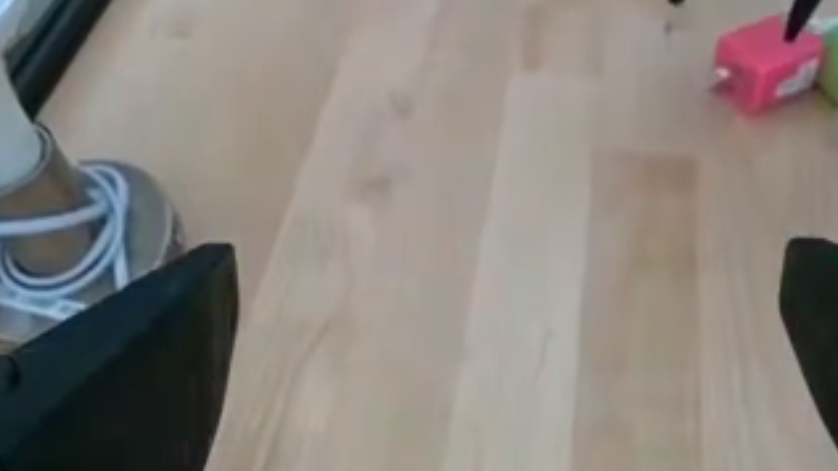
Q: For a two-finger grasp, how wide is the pink plug at <765, 67>?
A: 5.4 cm
